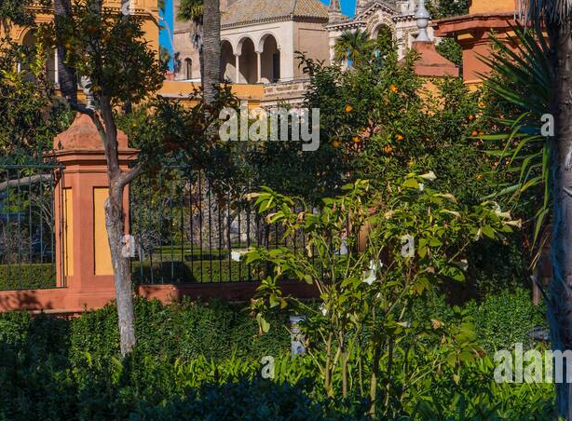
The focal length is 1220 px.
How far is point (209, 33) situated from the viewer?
2651 centimetres

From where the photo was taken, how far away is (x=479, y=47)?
17.1 metres

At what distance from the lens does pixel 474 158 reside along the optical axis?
1552 centimetres

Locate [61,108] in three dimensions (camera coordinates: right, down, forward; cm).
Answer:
(-473, -215, 2571)

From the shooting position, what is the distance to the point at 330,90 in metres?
16.1

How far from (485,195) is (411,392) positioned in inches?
267

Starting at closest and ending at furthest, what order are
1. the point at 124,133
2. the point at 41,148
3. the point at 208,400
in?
the point at 208,400 → the point at 124,133 → the point at 41,148

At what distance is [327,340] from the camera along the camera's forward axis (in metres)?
9.39

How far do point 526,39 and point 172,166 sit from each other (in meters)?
5.16

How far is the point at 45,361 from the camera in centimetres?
979

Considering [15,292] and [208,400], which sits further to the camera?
[15,292]

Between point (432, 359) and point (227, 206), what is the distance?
253 inches

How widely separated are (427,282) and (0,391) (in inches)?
135

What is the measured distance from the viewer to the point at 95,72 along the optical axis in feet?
38.7

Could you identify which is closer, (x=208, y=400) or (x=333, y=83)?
(x=208, y=400)

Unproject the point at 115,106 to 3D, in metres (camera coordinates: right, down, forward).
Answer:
(-1.83, -1.11, 13.06)

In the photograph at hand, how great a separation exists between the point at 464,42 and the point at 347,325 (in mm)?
8948

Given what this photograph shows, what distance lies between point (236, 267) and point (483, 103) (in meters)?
3.97

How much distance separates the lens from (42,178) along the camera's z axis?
14.7m

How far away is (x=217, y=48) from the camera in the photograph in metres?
27.2

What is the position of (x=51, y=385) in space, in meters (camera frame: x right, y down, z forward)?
(-1.77, 1.32, 9.25)

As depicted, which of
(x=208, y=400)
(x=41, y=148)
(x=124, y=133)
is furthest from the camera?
(x=41, y=148)

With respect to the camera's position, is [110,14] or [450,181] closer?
[110,14]
